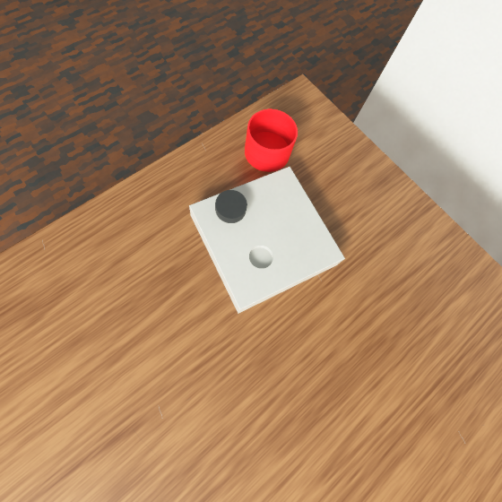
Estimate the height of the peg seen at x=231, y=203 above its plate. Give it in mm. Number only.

12

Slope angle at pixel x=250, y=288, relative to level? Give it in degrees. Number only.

0

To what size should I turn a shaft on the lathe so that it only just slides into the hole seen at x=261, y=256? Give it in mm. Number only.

25

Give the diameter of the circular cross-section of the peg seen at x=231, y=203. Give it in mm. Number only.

33

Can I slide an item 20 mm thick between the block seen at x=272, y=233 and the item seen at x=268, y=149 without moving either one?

Nope.

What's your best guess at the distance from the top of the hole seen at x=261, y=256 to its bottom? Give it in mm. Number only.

7

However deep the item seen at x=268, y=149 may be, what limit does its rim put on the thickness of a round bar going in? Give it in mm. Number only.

54

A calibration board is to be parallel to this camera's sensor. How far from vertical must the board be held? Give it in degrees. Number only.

70

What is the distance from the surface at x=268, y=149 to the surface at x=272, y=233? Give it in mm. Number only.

95

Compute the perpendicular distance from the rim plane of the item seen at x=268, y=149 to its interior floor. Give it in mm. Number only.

37

